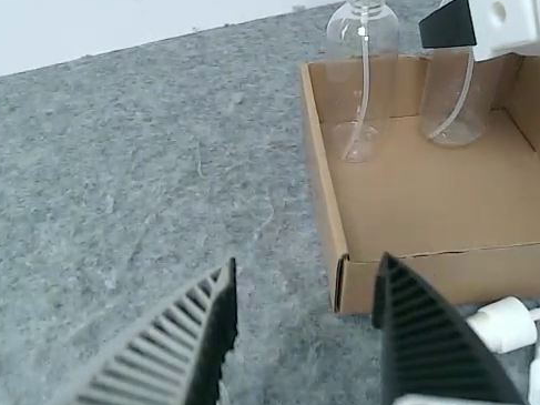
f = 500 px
Query: The grey counter located at (x=104, y=176) — depth?
Result: 368 mm
Query: What's the 3D distance the point at (x=344, y=309) to the grey counter located at (x=104, y=176)?
Result: 205 mm
Query: Range to the point at (x=82, y=11)?
Result: 469 mm
Query: the depth at the point at (x=344, y=309)?
Result: 259 mm
